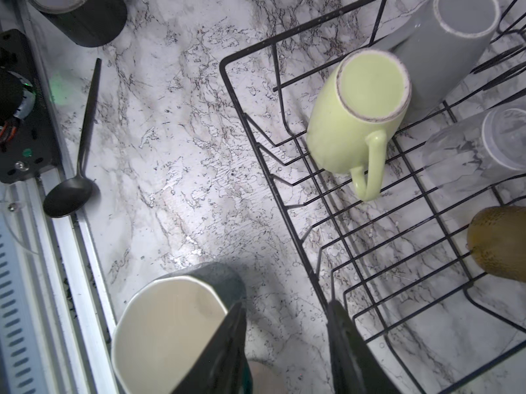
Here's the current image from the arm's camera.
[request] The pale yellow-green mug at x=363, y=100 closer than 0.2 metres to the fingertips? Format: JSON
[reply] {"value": true}
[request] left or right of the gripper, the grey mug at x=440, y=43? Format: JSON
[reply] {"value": "right"}
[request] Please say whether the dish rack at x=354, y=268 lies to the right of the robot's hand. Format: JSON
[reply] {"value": true}
